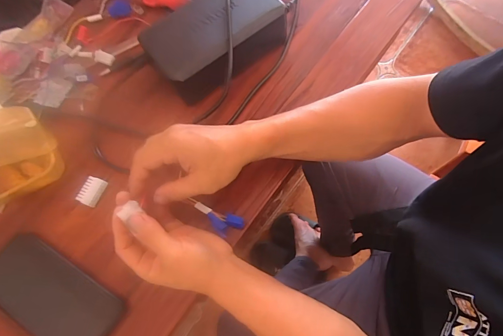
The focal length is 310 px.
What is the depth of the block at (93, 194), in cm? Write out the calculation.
Opposite edges: (99, 178), (83, 205)
Actual size ≈ 3.9 cm
Size in the image = sqrt((99 - 83)^2 + (205 - 178)^2) = 31 px
Distance = focal length * actual size / size in the image = 310 * 3.9 / 31 = 39.0 cm
